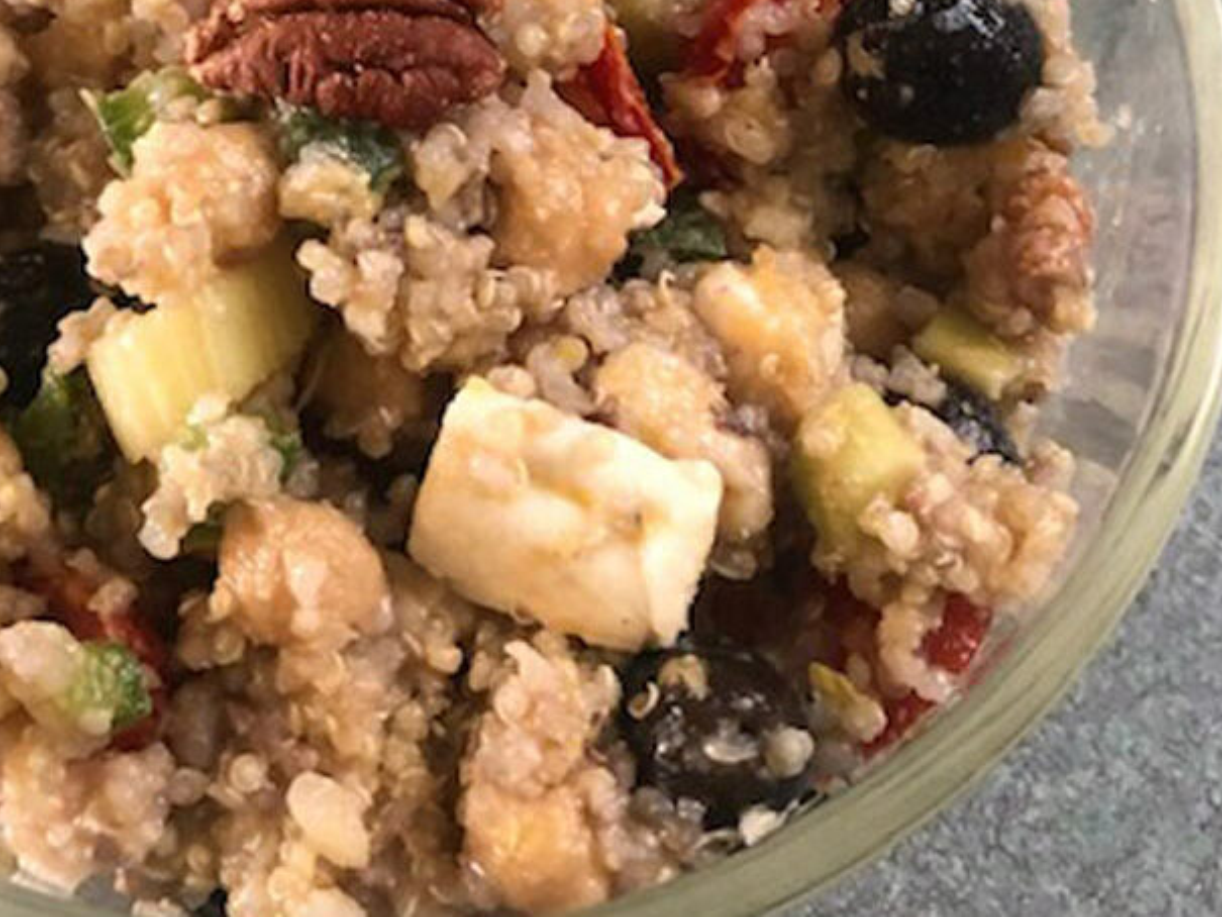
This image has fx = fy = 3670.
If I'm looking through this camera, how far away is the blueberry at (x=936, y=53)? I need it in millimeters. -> 310 millimeters
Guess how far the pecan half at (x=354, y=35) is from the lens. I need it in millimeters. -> 300 millimeters
